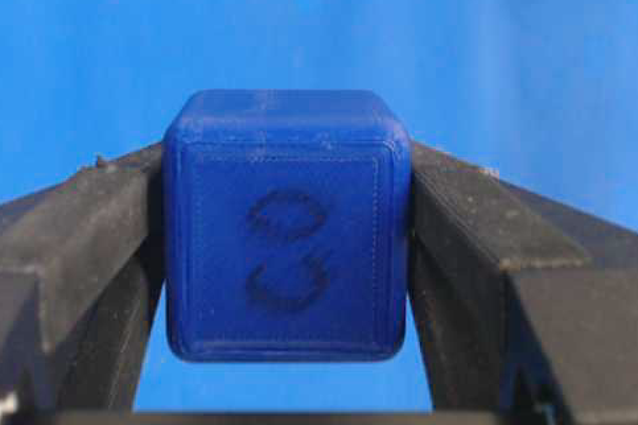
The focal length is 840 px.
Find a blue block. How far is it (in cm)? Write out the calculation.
Location: (288, 225)
Edges: (164, 226), (407, 226)
Size in pixels = 407 − 164 = 243 px
True size ≈ 3.8 cm
Distance from the camera = focal length × true size ÷ size in pixels = 840 × 3.8 ÷ 243 = 13.1 cm
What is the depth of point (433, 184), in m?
0.13
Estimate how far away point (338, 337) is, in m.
0.13
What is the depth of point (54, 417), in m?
0.09
